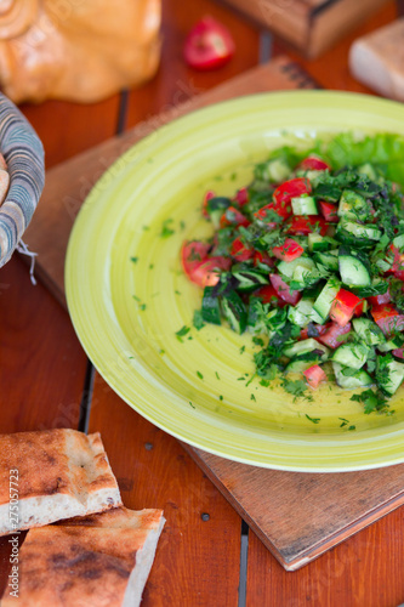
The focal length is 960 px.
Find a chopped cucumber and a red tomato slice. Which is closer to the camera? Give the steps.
Chopped cucumber: pixel (305, 349), depth ~ 67.7 cm
Red tomato slice: pixel (209, 45), depth ~ 90.6 cm
Compare the depths: 67.7 < 90.6
Closer: chopped cucumber
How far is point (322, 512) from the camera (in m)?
0.641
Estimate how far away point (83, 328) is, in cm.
69.1
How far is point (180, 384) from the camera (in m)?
0.686
